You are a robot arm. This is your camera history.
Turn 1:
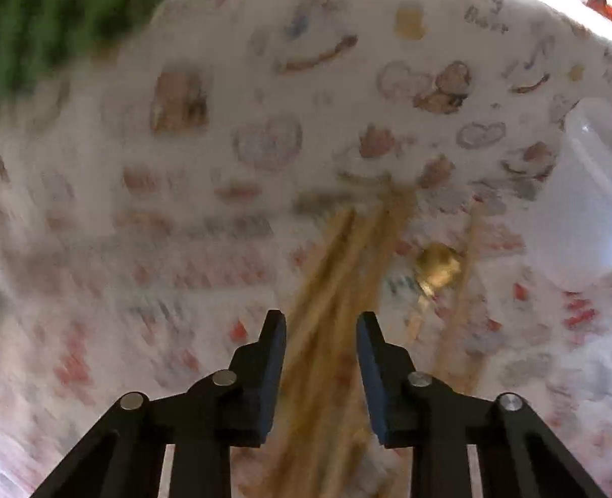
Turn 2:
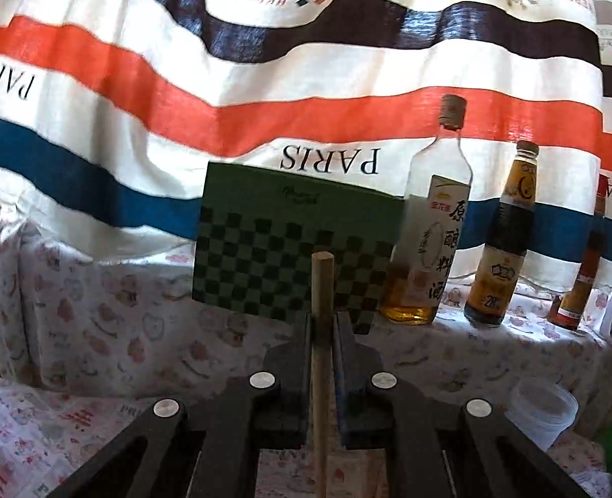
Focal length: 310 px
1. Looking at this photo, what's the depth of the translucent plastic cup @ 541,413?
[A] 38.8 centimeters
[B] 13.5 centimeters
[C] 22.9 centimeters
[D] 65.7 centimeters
C
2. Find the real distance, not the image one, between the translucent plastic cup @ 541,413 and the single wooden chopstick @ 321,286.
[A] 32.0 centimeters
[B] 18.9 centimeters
A
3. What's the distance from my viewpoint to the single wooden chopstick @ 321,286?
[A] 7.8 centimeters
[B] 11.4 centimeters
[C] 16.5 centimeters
B
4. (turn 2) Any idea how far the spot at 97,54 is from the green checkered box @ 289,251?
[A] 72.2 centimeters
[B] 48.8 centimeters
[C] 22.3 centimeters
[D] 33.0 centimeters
D
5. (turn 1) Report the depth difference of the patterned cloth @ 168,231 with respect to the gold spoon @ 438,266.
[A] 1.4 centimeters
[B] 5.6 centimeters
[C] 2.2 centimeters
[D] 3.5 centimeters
D
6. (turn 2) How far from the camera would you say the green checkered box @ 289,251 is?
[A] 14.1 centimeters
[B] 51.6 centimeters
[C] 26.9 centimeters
C
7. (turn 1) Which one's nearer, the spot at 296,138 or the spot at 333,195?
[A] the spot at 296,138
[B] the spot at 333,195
A
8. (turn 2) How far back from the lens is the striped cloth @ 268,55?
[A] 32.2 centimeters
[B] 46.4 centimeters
A
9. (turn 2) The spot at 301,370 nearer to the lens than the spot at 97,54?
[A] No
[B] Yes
B
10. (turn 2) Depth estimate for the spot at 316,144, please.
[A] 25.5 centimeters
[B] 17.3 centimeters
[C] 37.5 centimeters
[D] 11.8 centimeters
C
